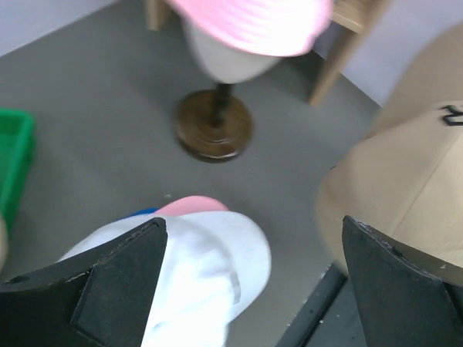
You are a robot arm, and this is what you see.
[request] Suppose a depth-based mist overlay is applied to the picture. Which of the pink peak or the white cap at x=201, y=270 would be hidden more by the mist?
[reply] the pink peak
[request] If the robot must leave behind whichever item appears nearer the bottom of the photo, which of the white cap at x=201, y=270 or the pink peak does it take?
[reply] the pink peak
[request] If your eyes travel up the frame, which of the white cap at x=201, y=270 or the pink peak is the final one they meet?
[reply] the pink peak
